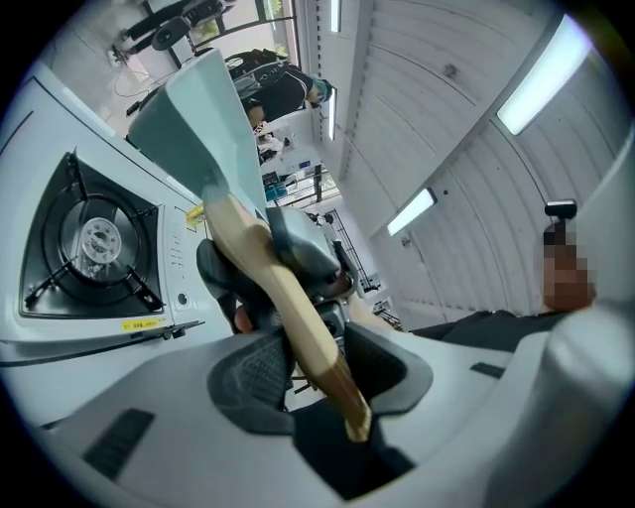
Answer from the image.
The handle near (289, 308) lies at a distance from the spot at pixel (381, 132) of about 2.87 m.
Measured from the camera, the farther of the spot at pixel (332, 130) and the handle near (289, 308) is the spot at pixel (332, 130).
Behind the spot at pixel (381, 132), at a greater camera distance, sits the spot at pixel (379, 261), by 1.84 m.
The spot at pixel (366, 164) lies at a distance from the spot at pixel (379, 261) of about 2.35 m.
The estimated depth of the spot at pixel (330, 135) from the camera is 2.76 m.
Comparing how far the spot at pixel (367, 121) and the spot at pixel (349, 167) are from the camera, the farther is the spot at pixel (349, 167).
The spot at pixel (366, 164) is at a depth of 2.62 m.
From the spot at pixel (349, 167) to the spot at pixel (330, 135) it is 0.94 m.
